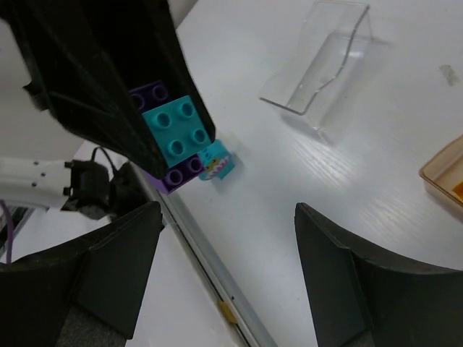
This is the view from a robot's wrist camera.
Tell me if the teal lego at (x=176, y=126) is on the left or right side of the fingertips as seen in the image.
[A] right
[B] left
[B]

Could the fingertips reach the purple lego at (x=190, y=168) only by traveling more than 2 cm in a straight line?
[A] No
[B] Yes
[B]

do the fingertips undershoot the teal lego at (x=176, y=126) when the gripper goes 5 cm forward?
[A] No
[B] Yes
[A]

